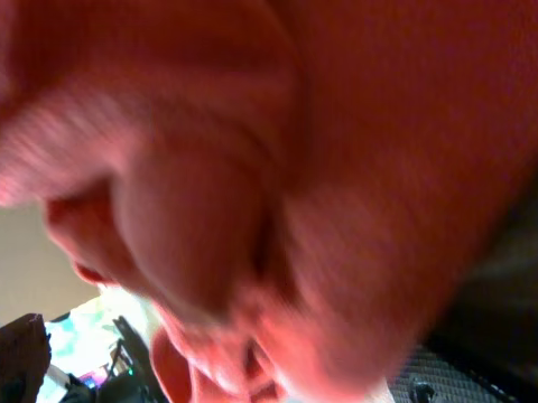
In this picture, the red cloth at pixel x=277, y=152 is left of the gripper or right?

Right

